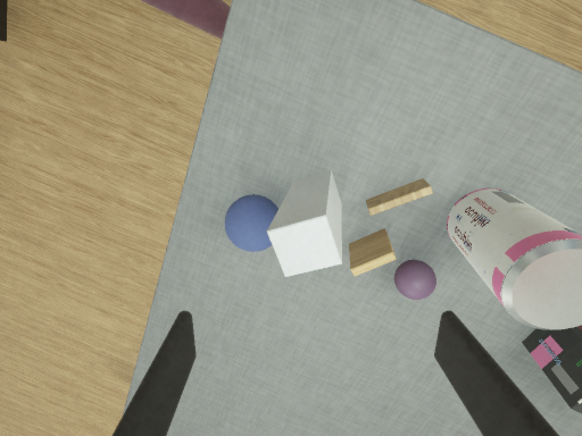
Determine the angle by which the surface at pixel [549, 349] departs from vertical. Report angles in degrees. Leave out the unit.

0

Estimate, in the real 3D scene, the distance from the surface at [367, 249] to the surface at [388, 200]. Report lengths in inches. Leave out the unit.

2.0

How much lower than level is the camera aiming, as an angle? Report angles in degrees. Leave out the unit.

67

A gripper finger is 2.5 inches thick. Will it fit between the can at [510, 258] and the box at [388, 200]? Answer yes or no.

no

